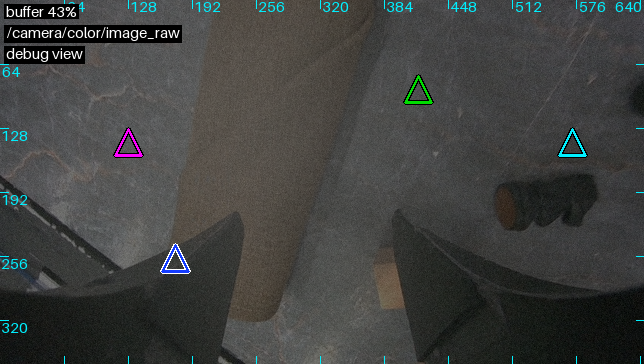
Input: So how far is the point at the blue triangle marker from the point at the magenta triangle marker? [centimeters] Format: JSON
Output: {"estimate_cm": 17.8}
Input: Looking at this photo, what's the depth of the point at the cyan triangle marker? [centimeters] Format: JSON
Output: {"estimate_cm": 15.6}
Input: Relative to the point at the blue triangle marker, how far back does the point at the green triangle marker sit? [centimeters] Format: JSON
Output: {"estimate_cm": 8.1}
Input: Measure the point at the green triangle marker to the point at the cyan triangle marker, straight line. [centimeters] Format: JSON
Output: {"estimate_cm": 7.7}
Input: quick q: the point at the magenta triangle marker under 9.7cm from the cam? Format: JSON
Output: {"estimate": false}
